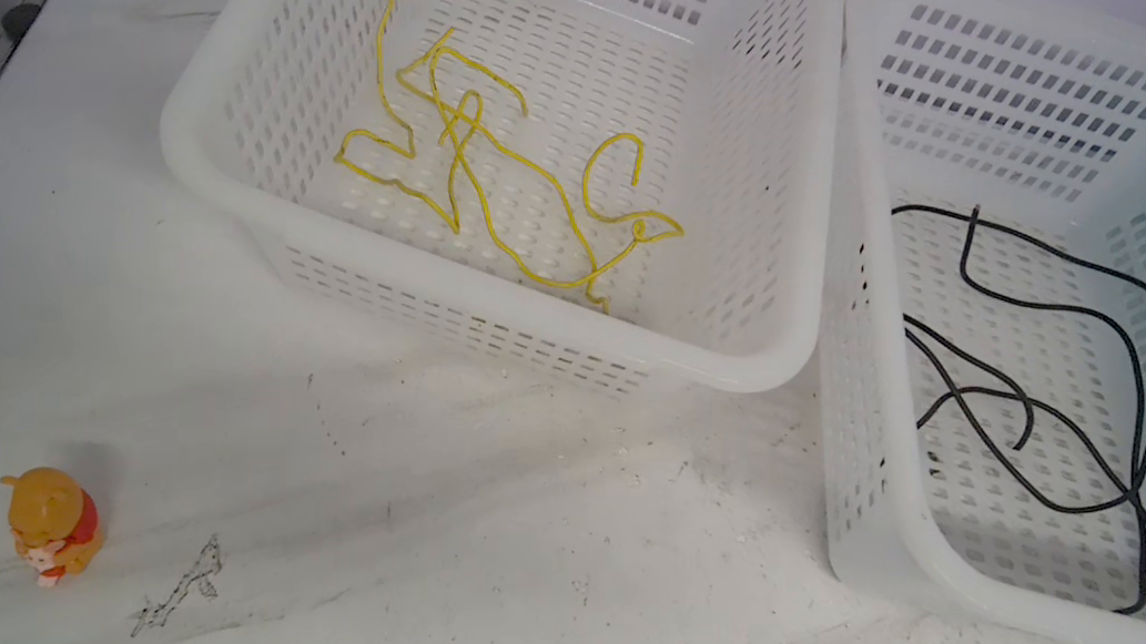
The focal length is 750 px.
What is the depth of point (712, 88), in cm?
47.0
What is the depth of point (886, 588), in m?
0.346
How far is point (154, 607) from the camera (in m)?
0.306
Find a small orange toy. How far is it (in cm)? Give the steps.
Position in the image: (59, 532)
Endpoints: (33, 467), (72, 572)
Size in the image = √((72 − 33)² + (572 − 467)²) = 112 px
Actual size ≈ 4.4 cm
Depth = focal length × actual size / size in the image = 750 × 4.4 / 112 = 29.5 cm
